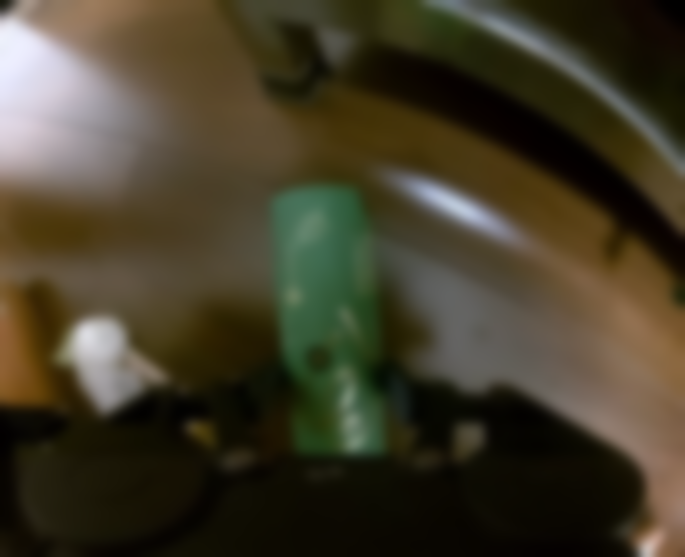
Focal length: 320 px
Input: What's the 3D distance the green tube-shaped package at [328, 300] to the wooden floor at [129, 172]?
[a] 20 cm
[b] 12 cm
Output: a
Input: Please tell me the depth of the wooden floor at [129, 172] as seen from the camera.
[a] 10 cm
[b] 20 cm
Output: b
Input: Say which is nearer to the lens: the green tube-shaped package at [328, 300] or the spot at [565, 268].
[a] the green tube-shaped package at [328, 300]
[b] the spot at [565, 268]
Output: a
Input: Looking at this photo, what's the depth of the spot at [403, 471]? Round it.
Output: 5 cm
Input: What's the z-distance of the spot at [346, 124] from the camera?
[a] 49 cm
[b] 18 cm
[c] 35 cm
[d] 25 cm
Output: b
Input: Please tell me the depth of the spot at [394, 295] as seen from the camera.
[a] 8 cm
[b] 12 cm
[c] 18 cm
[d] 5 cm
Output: c
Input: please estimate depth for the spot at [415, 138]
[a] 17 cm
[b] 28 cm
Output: a
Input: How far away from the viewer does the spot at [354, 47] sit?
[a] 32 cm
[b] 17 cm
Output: b
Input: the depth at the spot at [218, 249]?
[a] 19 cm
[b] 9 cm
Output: a
